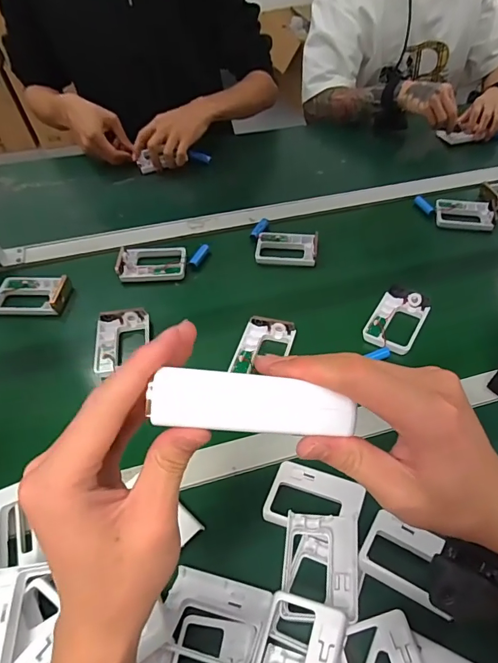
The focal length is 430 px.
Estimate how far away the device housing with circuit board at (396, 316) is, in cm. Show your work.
Opposite edges: (406, 289), (377, 347)
Physical span ~ 9.2 cm
Span in pixels = sqrt((406 - 377)**2 + (347 - 289)**2) = 65 px
Depth = focal length * physical span / span in pixels = 430 * 9.2 / 65 = 60.9 cm
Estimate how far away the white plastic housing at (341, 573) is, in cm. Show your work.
Opposite edges: (348, 518), (348, 621)
Physical span ~ 9.4 cm
Span in pixels = 621 - 518 = 103 px
Depth = focal length * physical span / span in pixels = 430 * 9.4 / 103 = 39.2 cm
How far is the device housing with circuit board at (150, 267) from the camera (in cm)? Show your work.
Opposite edges: (115, 266), (186, 264)
Physical span ~ 11.1 cm
Span in pixels = sqrt((186 - 115)**2 + (266 - 264)**2) = 71 px
Depth = focal length * physical span / span in pixels = 430 * 11.1 / 71 = 67.2 cm
